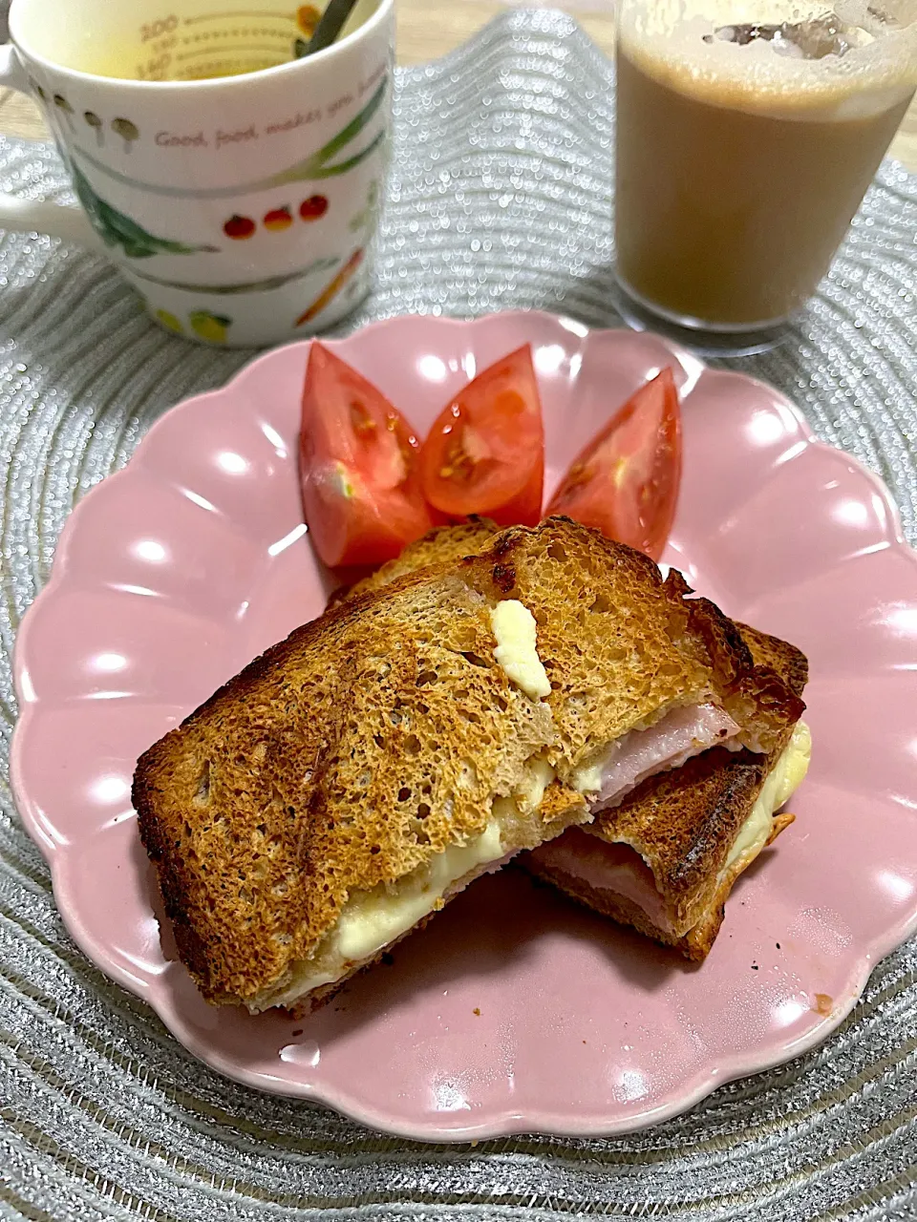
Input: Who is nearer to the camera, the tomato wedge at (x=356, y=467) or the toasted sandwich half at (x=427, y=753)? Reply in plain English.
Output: Looking at the tomato wedge at (x=356, y=467) and the toasted sandwich half at (x=427, y=753), what sits nearer the lens is the toasted sandwich half.
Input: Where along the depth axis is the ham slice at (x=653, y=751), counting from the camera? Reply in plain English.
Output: Looking through the camera, the ham slice at (x=653, y=751) is about 285 millimeters away.
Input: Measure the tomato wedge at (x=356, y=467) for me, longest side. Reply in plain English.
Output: A ruler laid along the tomato wedge at (x=356, y=467) would read about 57 millimeters.
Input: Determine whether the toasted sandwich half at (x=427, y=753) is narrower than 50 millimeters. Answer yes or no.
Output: No
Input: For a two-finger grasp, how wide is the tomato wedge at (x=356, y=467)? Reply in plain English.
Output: Edge to edge, the tomato wedge at (x=356, y=467) spans 30 millimeters.
